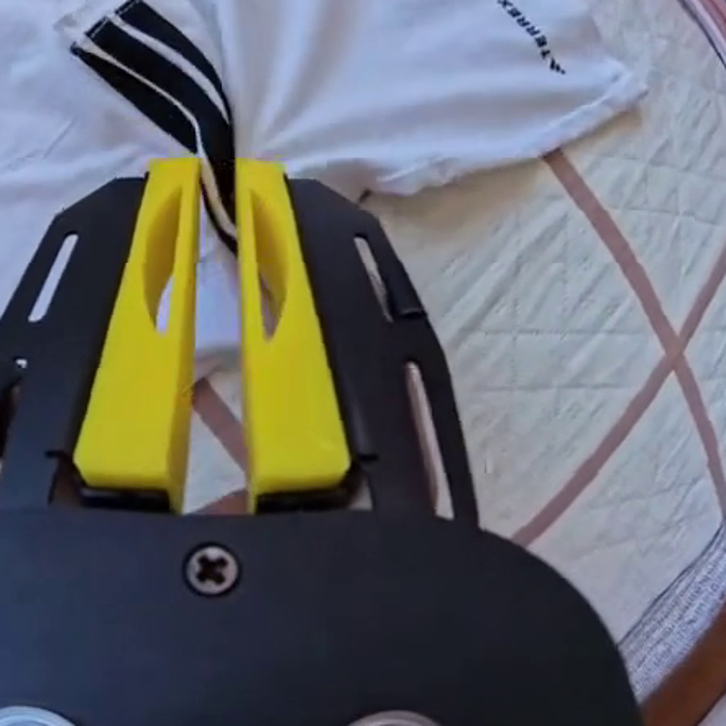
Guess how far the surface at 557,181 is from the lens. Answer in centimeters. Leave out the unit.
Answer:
26.3
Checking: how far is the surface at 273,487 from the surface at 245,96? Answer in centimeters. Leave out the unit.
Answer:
21.9
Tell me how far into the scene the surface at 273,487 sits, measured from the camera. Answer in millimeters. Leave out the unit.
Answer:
68
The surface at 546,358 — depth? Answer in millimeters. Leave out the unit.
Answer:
273
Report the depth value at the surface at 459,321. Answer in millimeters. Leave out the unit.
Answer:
256
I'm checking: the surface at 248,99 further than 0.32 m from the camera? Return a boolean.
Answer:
false
